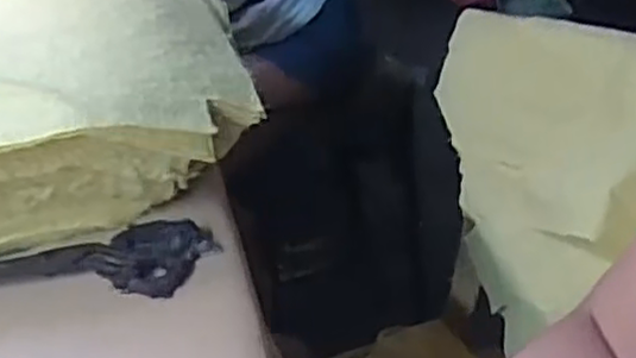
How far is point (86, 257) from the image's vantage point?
0.674m

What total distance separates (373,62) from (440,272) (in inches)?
16.80

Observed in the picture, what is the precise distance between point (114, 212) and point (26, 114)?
118 mm

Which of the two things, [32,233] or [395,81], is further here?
[395,81]

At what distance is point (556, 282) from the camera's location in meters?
0.827

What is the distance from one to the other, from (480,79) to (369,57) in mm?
405

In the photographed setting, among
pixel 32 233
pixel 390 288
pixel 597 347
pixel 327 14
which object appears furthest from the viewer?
pixel 390 288

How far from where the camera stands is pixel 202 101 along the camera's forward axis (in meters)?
0.731

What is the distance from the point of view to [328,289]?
4.849 ft

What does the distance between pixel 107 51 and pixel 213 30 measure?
0.145 m

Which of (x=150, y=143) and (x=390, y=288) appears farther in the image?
(x=390, y=288)

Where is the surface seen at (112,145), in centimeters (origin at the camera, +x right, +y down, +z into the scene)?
(-16.2, -2.6, 66.7)

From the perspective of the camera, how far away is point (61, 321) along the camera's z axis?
62.5 centimetres

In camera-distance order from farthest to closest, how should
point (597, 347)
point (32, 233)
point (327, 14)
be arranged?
point (327, 14) → point (32, 233) → point (597, 347)

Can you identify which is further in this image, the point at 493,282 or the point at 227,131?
the point at 493,282

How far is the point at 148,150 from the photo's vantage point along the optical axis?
26.73 inches

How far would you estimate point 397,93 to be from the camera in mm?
1321

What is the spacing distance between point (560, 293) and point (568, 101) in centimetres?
19.1

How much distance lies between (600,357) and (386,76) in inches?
38.88

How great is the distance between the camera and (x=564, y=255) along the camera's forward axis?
812 millimetres

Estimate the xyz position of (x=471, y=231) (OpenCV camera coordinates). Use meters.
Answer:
(0.185, 0.063, 1.015)

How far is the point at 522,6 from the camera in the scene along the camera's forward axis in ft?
8.631

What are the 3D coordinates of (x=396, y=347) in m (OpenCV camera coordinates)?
(0.100, 0.216, 1.073)
